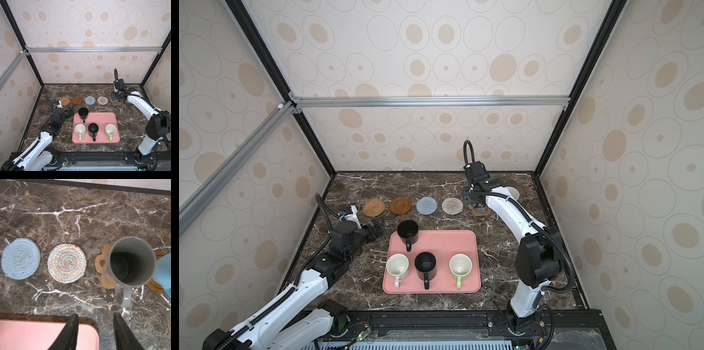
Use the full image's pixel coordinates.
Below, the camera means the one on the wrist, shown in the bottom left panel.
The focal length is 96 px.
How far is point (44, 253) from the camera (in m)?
0.275
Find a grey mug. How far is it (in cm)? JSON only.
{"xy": [129, 261], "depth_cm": 25.1}
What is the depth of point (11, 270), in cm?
25.9
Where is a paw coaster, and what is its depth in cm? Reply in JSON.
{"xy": [107, 283], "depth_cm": 26.6}
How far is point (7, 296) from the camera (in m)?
0.256
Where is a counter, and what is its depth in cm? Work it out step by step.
Location: (92, 216)
Endpoints: (87, 317), (100, 189)
Apparent size = sqrt((100 - 87)**2 + (317 - 189)**2) = 129 px
True size ~ 36.5 cm
Distance = focal length * true size / apparent size = 96 * 36.5 / 129 = 27.2 cm
